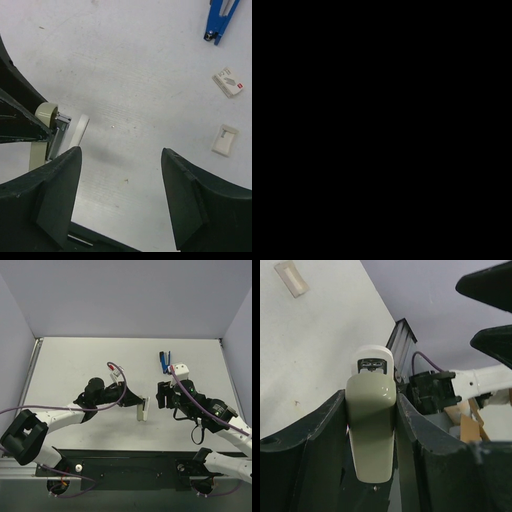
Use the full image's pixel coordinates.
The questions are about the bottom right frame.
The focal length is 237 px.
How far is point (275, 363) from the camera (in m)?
0.316
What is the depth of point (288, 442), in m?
0.072
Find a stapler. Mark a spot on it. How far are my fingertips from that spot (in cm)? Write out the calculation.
Where the fingertips would meet: at (370, 397), depth ≈ 14.9 cm
Stapler: at (371, 422), depth ≈ 13.4 cm
Ahead = object depth - fingertip depth = 13.4 - 14.9 = -1.5 cm
Right of the fingertips ≈ 0.1 cm
Down from the fingertips ≈ 1.2 cm
Distance = √(ahead² + right² + down²) = √((-1.5)² + 0.1² + 1.2²) = 1.9 cm
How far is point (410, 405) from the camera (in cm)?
11.8
